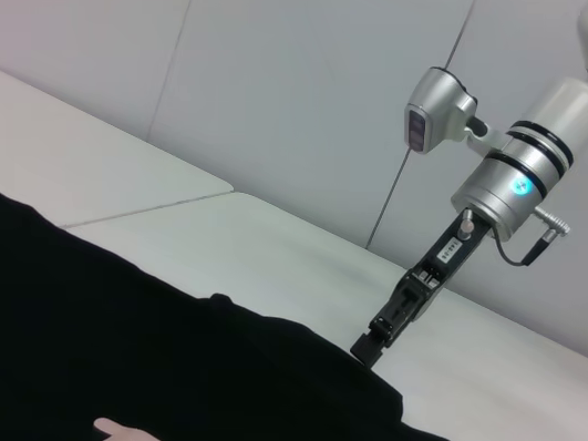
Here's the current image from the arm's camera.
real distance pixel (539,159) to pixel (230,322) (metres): 0.264
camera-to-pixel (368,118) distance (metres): 0.838
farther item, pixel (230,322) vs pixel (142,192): pixel (142,192)
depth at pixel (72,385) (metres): 0.391
